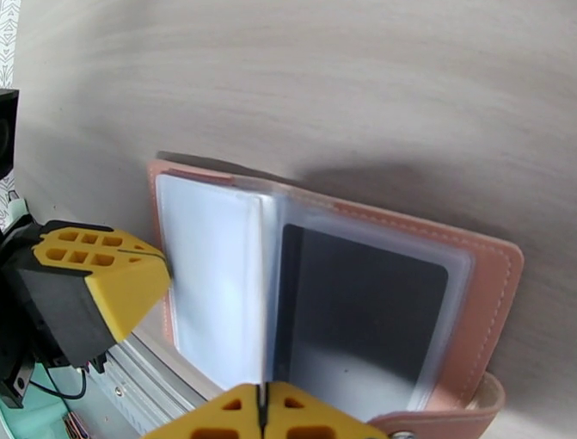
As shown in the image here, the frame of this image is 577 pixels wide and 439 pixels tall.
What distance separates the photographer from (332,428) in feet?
0.222

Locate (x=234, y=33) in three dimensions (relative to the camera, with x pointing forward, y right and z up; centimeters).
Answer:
(12.1, -1.9, 7.0)

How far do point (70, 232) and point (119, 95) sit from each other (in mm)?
81

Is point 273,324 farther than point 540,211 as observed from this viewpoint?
Yes

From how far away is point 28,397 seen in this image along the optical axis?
53.7cm

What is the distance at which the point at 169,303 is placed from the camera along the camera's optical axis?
0.173m

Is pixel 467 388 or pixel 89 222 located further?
pixel 89 222

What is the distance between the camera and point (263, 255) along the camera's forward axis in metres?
0.124

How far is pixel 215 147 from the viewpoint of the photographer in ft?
0.459

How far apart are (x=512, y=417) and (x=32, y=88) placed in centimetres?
46.8

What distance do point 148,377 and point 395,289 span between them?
21.9 centimetres

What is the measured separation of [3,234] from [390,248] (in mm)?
196

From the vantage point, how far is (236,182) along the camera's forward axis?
0.135 m

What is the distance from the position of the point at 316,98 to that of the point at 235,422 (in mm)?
93

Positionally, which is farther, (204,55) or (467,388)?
(204,55)

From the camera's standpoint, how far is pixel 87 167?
0.732ft

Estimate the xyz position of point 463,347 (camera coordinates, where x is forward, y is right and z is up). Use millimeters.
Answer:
(89, 50, -36)

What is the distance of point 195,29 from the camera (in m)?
0.133

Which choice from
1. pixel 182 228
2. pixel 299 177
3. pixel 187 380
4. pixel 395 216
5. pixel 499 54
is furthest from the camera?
pixel 187 380

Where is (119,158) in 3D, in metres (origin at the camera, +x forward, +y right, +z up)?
(0.190, -0.096, 0.035)

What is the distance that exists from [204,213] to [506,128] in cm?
11.0

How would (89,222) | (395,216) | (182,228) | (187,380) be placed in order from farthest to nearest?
(89,222) > (187,380) > (182,228) > (395,216)

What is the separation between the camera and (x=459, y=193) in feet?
0.288
